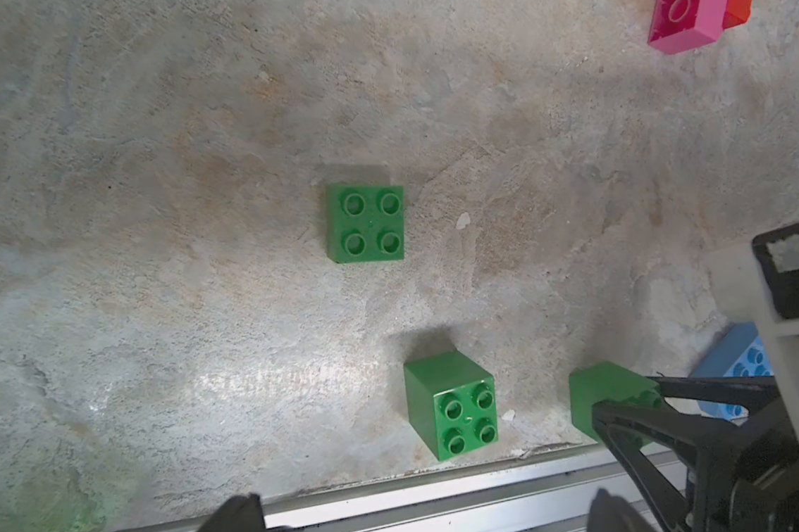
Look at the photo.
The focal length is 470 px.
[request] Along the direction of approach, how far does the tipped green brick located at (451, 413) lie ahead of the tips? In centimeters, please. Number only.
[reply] 9.6
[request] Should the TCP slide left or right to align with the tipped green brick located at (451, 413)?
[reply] right
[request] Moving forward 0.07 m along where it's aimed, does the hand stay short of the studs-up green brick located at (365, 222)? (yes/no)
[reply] yes
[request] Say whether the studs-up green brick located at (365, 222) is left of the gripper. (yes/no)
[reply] yes
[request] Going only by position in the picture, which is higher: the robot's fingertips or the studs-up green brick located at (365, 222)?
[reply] the studs-up green brick located at (365, 222)
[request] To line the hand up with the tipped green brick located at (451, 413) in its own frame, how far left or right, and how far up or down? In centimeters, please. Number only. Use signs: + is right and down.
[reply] (1.2, 7.1)
